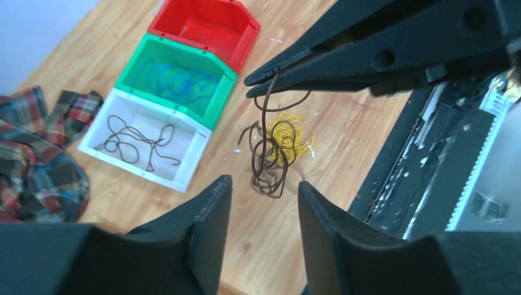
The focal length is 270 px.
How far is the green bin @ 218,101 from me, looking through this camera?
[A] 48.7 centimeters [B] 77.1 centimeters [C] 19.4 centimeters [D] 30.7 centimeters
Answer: A
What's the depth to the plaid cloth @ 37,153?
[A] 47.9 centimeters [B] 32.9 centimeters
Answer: A
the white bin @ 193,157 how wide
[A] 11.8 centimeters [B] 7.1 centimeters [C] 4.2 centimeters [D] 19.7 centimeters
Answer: A
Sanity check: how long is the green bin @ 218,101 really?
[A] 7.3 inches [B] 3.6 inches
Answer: A
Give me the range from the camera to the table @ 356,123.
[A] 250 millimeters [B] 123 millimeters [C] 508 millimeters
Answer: C
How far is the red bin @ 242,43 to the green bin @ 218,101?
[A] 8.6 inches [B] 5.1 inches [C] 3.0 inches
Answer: B
